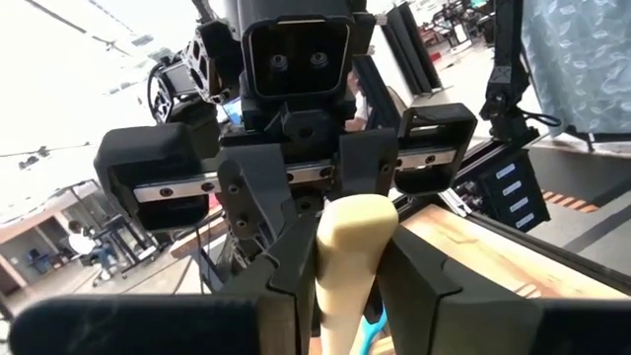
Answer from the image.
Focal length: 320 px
Roughly how much farther back than the point at (317, 71) is the point at (22, 209)?
A: 33.2 in
B: 145.7 in
C: 15.9 in
D: 69.6 in
B
Roughly how much farther back than the point at (474, 275) is the point at (246, 117)?
A: 5.8 in
B: 3.9 in
B
Roughly how much farther back than the point at (434, 331) is the point at (17, 200)?
A: 377.5 in
B: 93.1 in
C: 148.5 in
D: 236.8 in
C
I'd like the distance from the camera to the point at (556, 111).
A: 161.8 in
B: 90.3 in
B
I'd like to know the distance between the point at (246, 117) and the point at (556, 111).
A: 110.5 in
B: 63.4 in
A
Any idea how far the point at (317, 71) is from the point at (22, 209)?
A: 403.5 in
B: 204.2 in
B
Please compute the straight-line distance between the point at (17, 200) and the point at (474, 275).
A: 140.6 in
B: 95.2 in
C: 207.6 in
D: 306.6 in
C
